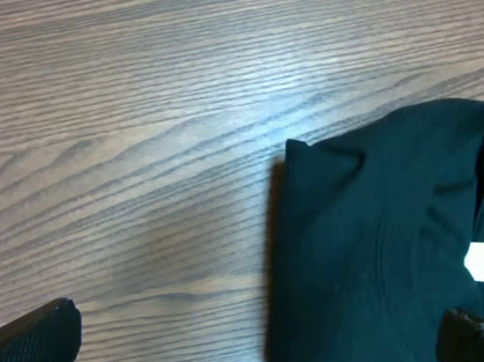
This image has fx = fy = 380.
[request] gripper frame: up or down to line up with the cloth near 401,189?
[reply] Down.
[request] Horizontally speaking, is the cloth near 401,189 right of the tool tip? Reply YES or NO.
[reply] YES
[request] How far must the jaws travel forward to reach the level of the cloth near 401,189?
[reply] About 12.5 cm.
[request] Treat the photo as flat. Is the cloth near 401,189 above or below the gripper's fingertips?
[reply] Above.
